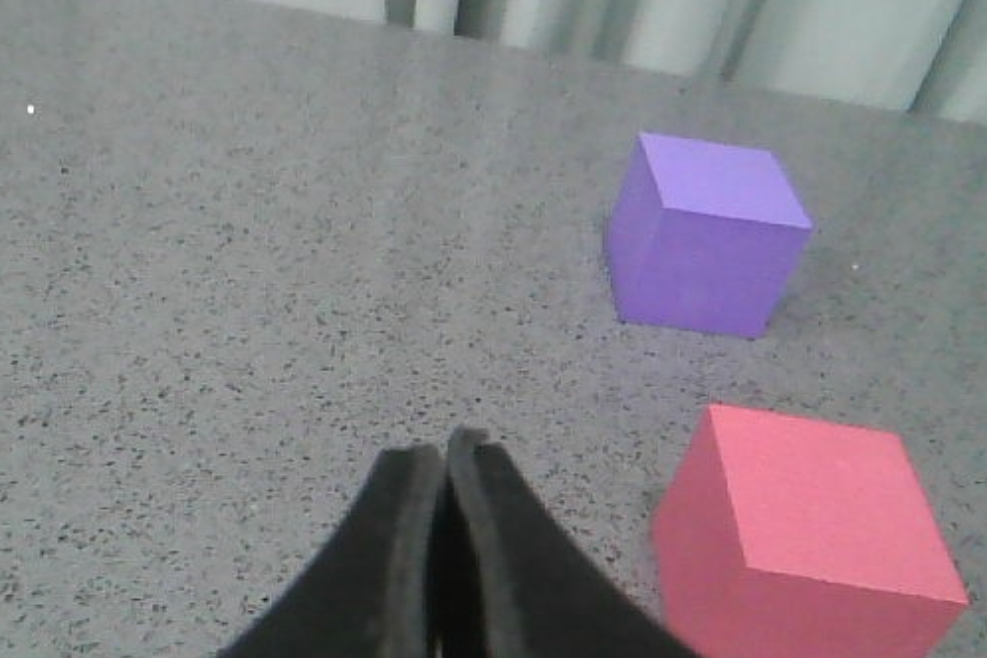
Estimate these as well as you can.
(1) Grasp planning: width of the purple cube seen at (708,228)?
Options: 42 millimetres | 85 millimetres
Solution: 85 millimetres
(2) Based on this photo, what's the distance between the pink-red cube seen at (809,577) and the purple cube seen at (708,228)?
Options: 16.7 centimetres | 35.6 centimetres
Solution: 16.7 centimetres
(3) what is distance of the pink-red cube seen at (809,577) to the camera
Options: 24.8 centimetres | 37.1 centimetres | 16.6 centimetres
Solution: 24.8 centimetres
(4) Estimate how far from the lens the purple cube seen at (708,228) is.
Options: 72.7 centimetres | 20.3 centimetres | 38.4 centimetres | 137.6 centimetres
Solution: 38.4 centimetres
